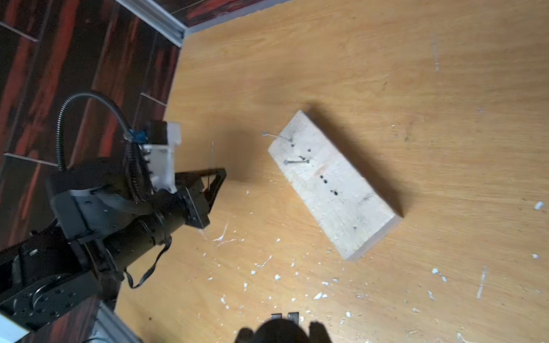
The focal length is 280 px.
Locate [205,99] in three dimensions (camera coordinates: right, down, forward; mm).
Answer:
(-159, -153, 639)

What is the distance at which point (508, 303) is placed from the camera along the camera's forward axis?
0.263 m

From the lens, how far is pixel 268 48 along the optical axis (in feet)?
1.804

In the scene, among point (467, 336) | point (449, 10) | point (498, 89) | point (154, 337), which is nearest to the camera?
point (467, 336)

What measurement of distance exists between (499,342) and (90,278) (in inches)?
16.36

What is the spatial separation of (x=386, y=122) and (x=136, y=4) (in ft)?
2.268

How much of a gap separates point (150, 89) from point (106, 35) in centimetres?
14.9

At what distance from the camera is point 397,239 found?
33.3 cm

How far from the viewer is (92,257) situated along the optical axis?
0.941 ft

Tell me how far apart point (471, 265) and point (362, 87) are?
0.252 m

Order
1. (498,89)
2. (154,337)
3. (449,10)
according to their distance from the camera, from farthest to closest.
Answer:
1. (154,337)
2. (449,10)
3. (498,89)

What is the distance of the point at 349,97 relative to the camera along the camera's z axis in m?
0.419

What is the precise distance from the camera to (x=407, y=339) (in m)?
0.303

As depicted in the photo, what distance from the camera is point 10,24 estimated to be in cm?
55.4

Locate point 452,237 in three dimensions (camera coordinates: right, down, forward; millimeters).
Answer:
(196, 68, 301)

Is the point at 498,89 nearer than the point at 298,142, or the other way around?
the point at 498,89

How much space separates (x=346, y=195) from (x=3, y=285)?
367 mm

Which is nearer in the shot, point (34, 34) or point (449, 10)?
point (449, 10)

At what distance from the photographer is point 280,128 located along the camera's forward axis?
1.596 feet

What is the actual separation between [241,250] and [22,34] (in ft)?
1.998

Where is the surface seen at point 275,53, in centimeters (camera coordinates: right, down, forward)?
(0.2, -20.9, 53.7)

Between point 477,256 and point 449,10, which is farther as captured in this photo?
point 449,10

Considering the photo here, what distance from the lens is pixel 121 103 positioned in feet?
2.380
